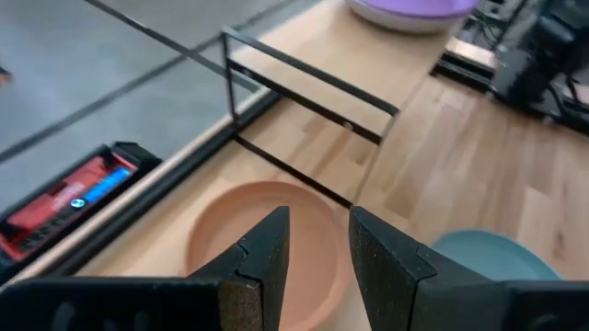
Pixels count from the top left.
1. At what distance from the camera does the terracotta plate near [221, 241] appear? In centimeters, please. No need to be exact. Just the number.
36
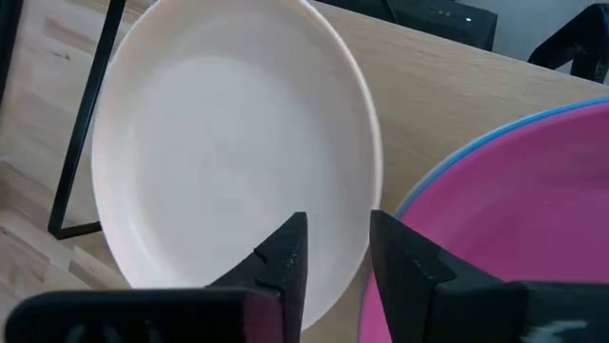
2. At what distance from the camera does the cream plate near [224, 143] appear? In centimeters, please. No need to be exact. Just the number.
19
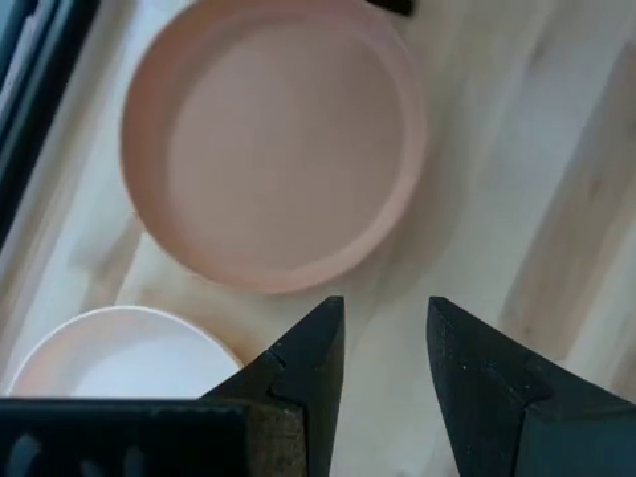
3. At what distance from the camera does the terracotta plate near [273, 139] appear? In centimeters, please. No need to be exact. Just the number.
27
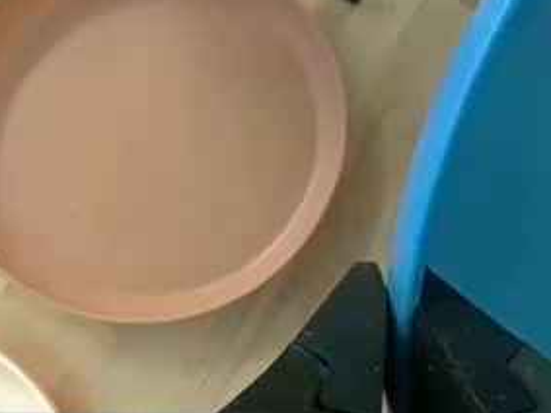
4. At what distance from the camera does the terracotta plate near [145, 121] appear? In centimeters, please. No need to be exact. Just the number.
32
